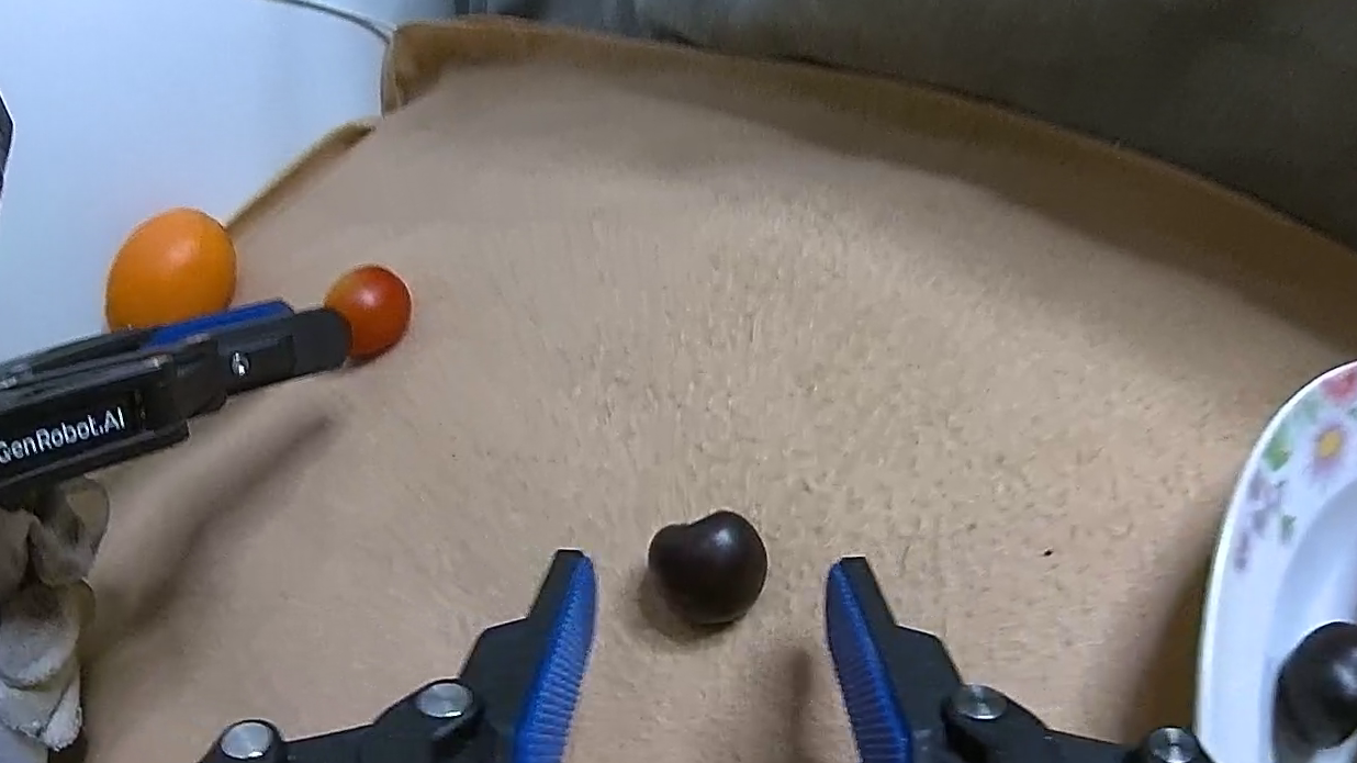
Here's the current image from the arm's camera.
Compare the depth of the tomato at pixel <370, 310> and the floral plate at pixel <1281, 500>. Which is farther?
The tomato.
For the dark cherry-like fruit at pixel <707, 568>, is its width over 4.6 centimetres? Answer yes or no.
No.
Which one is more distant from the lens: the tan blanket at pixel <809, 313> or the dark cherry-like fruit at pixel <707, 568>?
The tan blanket.
